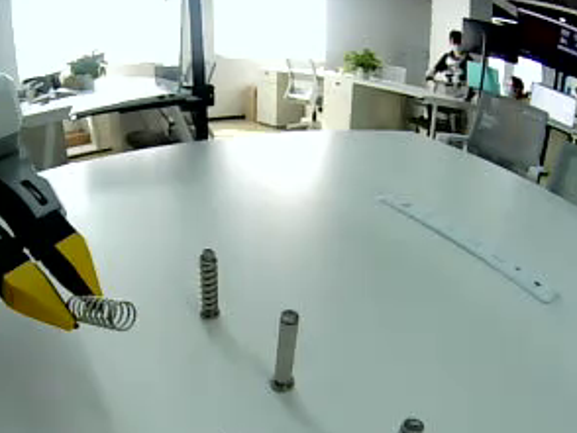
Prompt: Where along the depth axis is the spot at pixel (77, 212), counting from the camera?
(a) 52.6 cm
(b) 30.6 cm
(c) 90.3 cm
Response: (a) 52.6 cm

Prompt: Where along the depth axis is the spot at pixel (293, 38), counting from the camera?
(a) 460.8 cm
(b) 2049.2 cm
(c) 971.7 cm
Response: (a) 460.8 cm

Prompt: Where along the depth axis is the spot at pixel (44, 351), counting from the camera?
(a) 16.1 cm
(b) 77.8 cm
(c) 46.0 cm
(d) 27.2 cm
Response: (d) 27.2 cm

